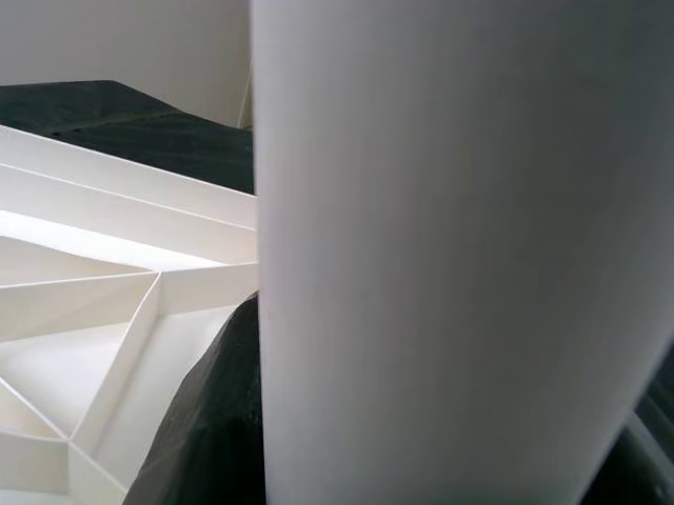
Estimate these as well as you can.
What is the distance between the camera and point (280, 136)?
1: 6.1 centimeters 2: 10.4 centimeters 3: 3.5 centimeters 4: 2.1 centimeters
1
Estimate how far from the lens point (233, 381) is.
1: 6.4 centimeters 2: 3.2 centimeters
1
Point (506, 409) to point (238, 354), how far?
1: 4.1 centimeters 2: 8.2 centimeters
1
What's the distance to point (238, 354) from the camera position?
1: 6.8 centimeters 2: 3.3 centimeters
1
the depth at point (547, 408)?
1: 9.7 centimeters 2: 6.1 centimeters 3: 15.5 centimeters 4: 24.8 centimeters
2
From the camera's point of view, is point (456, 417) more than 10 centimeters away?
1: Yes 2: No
2
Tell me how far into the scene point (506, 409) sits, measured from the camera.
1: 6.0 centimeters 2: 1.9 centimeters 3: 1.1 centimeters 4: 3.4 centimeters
1
